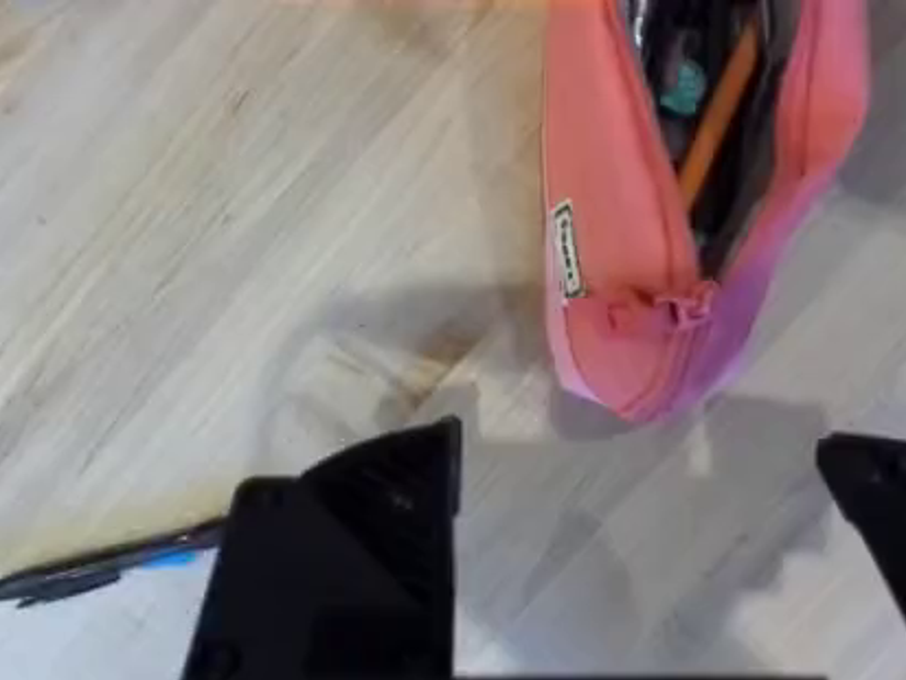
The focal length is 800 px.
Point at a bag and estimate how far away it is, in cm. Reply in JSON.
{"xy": [659, 270], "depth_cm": 24.9}
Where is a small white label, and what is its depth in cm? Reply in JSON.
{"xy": [562, 218], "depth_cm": 29.1}
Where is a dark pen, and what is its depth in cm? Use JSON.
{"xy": [80, 573], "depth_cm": 34.9}
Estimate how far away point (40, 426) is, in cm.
35.4
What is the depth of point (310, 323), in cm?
34.6
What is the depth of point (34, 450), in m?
0.35
